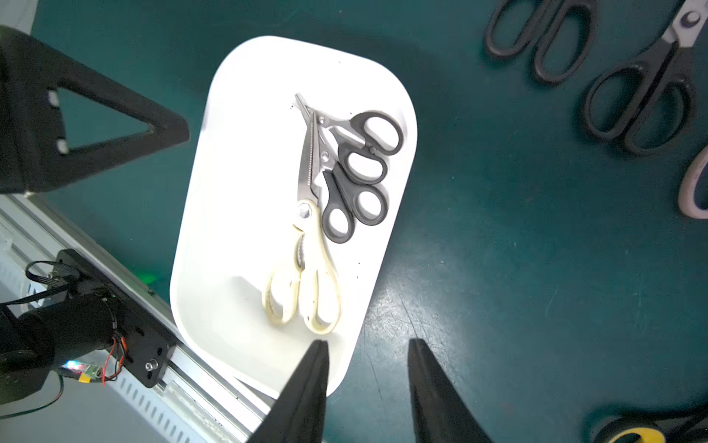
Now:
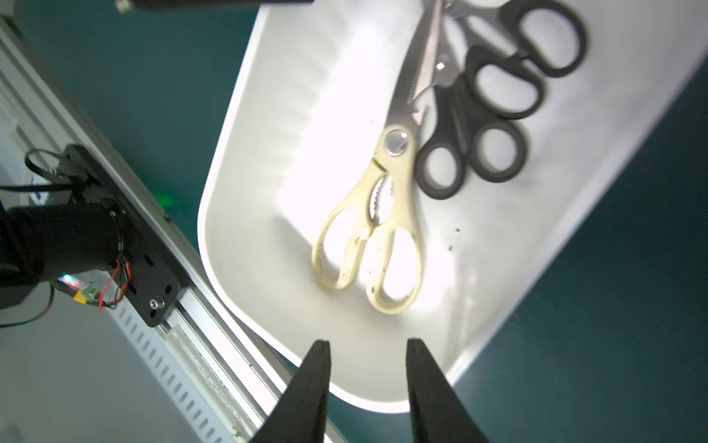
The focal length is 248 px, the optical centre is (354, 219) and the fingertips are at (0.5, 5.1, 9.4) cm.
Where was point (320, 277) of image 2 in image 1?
[271, 317]
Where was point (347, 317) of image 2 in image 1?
[294, 344]
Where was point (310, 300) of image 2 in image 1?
[266, 337]
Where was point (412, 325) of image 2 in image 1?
[343, 338]
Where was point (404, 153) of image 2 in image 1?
[311, 217]
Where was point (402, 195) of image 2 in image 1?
[316, 245]
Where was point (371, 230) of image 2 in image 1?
[299, 273]
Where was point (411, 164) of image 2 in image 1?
[318, 223]
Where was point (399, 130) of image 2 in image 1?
[305, 202]
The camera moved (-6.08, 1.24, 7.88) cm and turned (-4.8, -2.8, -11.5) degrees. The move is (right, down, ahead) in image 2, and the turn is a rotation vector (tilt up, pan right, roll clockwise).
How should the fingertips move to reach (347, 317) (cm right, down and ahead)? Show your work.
In image 1: (294, 344)
Lens distortion: small
With the camera's turn undone = (294, 344) rotated by (4.8, 2.8, 11.5) degrees = (288, 305)
Parallax in x = 288 - 347 = -59 px
Pixels from centre = 288 - 354 = -66 px
Depth = (focal length * move right - pixels from centre * move ahead) / parallax = (248 * (-6.08) - (-66) * 7.88) / (-59) = (-1507.84 - (-520.08)) / (-59) = -987.76 / (-59) = 16.7 cm
Right of the camera ≈ -0.5 cm
Down from the camera ≈ 6.2 cm
From the fingertips = (right, down, depth) - fingertips = (-0.5, 6.2, 16.7) - (0.5, 5.1, 9.4) = (-1.0, 1.1, 7.3) cm
Between the fingers? no
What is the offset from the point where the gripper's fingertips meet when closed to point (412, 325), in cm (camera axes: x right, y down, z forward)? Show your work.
In image 1: (343, 338)
Lens distortion: small
With the camera's turn undone = (343, 338) rotated by (4.8, 2.8, 11.5) degrees = (335, 310)
Parallax in x = 335 - 412 = -77 px
Pixels from centre = 335 - 354 = -19 px
Depth = (focal length * move right - pixels from centre * move ahead) / parallax = (248 * (-6.08) - (-19) * 7.88) / (-77) = (-1507.84 - (-149.72)) / (-77) = -1358.12 / (-77) = 17.6 cm
Right of the camera ≈ 4.2 cm
Down from the camera ≈ 7.1 cm
From the fingertips = (right, down, depth) - fingertips = (4.2, 7.1, 17.6) - (0.5, 5.1, 9.4) = (3.7, 2.0, 8.2) cm
Between the fingers? no
